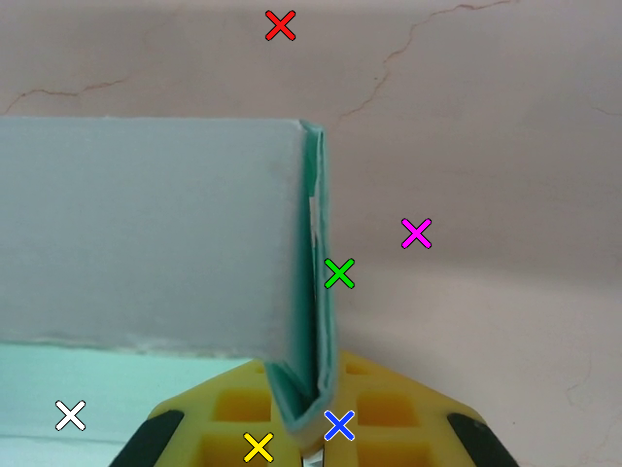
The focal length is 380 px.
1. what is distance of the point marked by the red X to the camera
0.204 meters
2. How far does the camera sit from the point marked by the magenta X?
0.179 meters
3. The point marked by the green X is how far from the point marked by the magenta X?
0.041 meters
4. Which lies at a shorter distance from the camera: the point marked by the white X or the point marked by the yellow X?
the point marked by the yellow X
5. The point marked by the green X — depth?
0.183 meters
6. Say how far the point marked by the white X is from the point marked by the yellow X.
0.123 meters
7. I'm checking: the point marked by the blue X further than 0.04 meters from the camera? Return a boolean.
true
